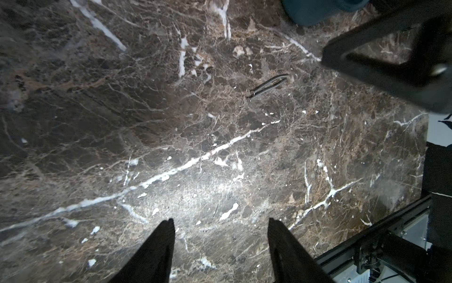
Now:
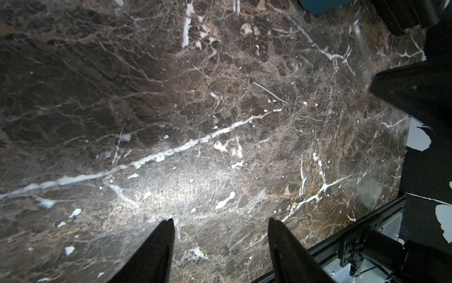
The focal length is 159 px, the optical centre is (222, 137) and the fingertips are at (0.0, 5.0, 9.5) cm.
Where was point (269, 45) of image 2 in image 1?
[262, 62]
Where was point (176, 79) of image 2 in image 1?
[175, 106]
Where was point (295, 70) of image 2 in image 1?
[291, 82]
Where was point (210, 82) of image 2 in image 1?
[207, 104]
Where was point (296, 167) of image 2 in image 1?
[300, 174]
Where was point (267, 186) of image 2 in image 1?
[270, 196]
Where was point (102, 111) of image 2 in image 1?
[113, 142]
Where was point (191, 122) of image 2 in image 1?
[191, 143]
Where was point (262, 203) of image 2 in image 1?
[266, 212]
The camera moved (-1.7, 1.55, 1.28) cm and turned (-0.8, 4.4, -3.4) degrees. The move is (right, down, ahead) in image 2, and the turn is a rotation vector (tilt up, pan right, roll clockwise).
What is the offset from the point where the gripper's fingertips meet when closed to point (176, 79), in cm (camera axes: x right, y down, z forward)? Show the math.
In image 1: (175, 106)
Lens distortion: small, but non-square pixels can throw off triangulation
Depth by eye ≈ 15.6 cm
Right of the camera ≈ -4.5 cm
Down from the camera ≈ -5.3 cm
Offset = (right, down, depth) - fingertips = (-4.5, -5.3, 15.6) - (0.0, 5.0, 9.5) = (-4.5, -10.3, 6.1) cm
Would the fingertips close on that exact spot? no
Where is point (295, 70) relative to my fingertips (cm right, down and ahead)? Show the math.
In image 1: (291, 82)
Lens distortion: small
Corrected for the turn = (291, 82) rotated by (0.8, -4.4, 3.4) degrees = (280, 85)
Shift in x = 280 - 295 = -15 px
Pixels from centre = 280 - 222 = 58 px
Depth = (focal length × move right - pixels from centre × move ahead) / shift = (159 × (-1.7) - 58 × 1.28) / (-15) = (-270.3 - 74.24) / (-15) = -344.54 / (-15) = 23.0 cm
Right of the camera ≈ 10.6 cm
Down from the camera ≈ -9.0 cm
Offset = (right, down, depth) - fingertips = (10.6, -9.0, 23.0) - (0.0, 5.0, 9.5) = (10.6, -14.0, 13.5) cm
Would the fingertips close on that exact spot? no
